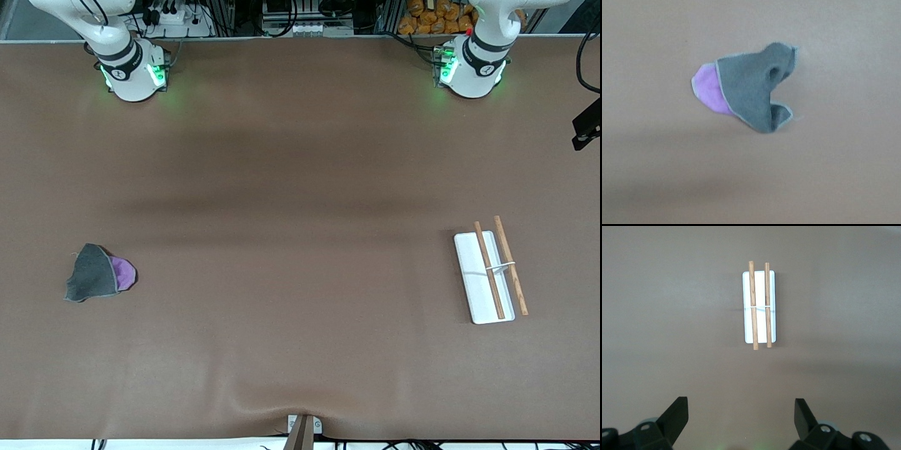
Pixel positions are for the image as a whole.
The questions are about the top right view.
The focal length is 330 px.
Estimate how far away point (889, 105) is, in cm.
58.6
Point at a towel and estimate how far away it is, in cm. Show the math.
Location: (752, 91)
Edge pixels: (691, 81), (773, 88)
Span in pixels = sqrt((773 - 691)**2 + (88 - 81)**2) = 82 px
Physical span ~ 14.5 cm
Distance from the camera = focal length * physical span / span in pixels = 330 * 14.5 / 82 = 58.4 cm
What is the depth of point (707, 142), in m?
0.603
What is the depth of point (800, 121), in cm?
59.4
